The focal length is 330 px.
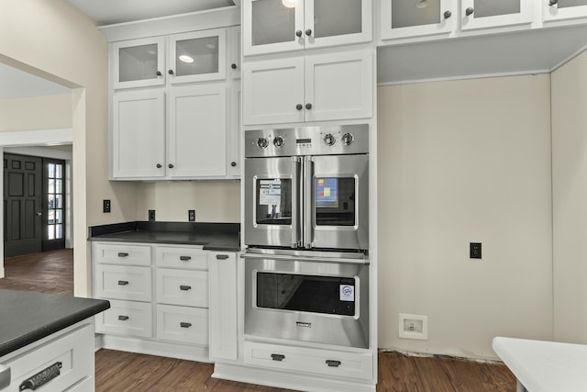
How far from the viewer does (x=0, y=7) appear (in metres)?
2.05

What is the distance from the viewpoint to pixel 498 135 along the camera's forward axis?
2377 mm

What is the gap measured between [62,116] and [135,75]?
5.65ft

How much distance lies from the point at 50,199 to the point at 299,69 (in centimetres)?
747

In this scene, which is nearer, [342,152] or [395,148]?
[342,152]

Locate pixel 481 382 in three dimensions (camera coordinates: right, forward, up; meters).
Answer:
(1.21, 2.15, -1.20)

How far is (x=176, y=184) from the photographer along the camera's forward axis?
3.10 meters

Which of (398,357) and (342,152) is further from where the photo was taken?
(398,357)

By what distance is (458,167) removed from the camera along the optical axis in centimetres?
244

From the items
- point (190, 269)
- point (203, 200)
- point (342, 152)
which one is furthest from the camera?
point (203, 200)

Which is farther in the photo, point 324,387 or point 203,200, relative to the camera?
point 203,200

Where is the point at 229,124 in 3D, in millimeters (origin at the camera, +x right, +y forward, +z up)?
(-496, 2596, 557)

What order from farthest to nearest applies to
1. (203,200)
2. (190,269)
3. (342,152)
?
(203,200)
(190,269)
(342,152)

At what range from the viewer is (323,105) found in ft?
6.76

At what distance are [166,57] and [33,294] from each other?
2.17 m

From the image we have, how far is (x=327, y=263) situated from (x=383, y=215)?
0.78 metres

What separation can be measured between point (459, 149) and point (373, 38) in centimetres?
105

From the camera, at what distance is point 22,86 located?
3740mm

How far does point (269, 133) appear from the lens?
2.13m

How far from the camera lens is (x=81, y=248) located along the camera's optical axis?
8.72 ft

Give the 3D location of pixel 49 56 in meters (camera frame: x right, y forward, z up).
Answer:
(-1.74, 2.37, 0.99)

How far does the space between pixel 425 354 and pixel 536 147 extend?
5.53 ft

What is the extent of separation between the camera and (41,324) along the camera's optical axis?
2.98ft
